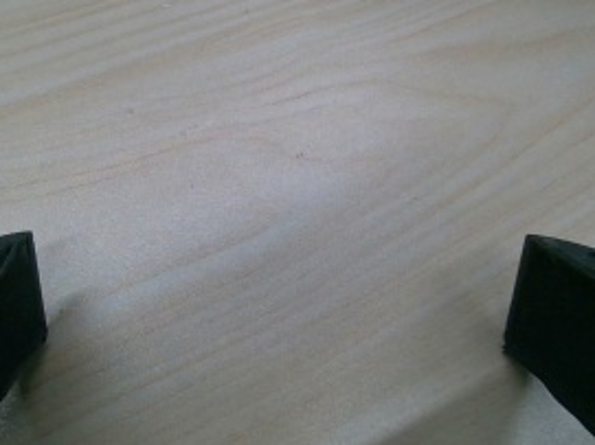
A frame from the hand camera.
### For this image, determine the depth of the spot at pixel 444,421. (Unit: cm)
Roughly 9.4 centimetres from the viewpoint.

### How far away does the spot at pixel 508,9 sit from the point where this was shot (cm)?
The depth is 14.9 centimetres.

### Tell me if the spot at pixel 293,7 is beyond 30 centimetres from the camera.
no

